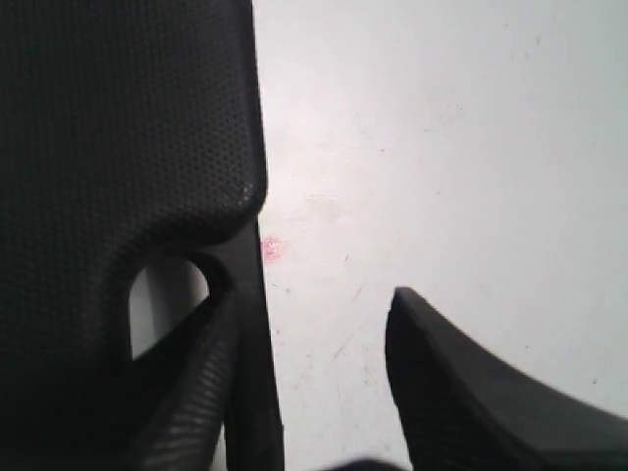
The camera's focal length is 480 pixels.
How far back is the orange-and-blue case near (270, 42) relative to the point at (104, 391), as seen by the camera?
orange-and-blue case not visible
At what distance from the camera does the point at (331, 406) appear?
approx. 184 mm
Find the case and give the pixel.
(118, 127)
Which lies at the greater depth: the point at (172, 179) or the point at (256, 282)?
the point at (256, 282)
